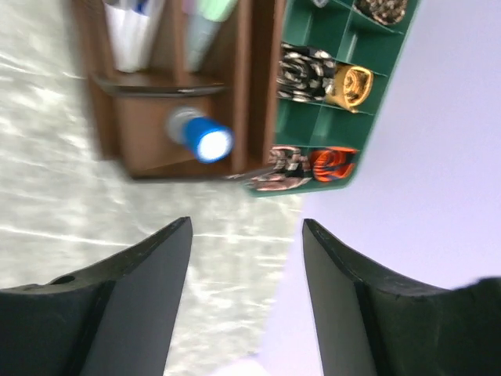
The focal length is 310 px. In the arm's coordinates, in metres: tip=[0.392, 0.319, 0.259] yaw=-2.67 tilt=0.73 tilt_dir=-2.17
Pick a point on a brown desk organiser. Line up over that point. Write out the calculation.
Brown desk organiser: at (133, 103)
Spot straight below the gripper: (135, 130)
Gap right in the picture ~ 0.002 m
Gap up in the picture ~ 0.022 m
Picture right, in the arm's axes = (cos(yaw), sin(yaw)) = (cos(-2.67), sin(-2.67)) = (-0.891, -0.454)
Picture up, in the arm's axes = (-sin(yaw), cos(yaw)) = (0.454, -0.891)
Move = gap right * picture right + gap up * picture up = 0.002 * (-0.891, -0.454) + 0.022 * (0.454, -0.891) = (0.008, -0.021) m
Goal = tip + move = (0.392, 0.319) + (0.008, -0.021) = (0.400, 0.298) m
Distance to move = sqrt(0.008**2 + (-0.021)**2) = 0.022 m
Lined up before the move (within 0.02 m)? 0.022 >= 0.02, so no
